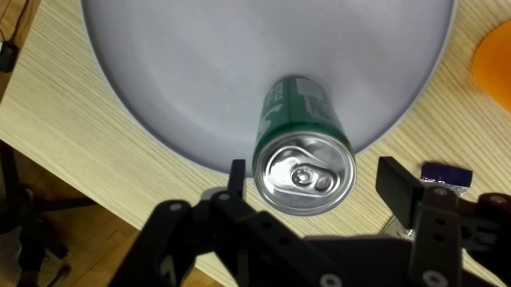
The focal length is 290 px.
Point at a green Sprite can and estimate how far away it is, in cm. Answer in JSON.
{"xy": [300, 107], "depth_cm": 16.8}
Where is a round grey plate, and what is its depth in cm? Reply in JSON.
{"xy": [191, 71], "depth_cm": 24.2}
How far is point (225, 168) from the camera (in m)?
0.270
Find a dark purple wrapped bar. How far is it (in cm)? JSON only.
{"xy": [446, 175], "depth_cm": 25.1}
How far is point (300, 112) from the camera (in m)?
0.160
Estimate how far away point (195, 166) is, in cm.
29.0
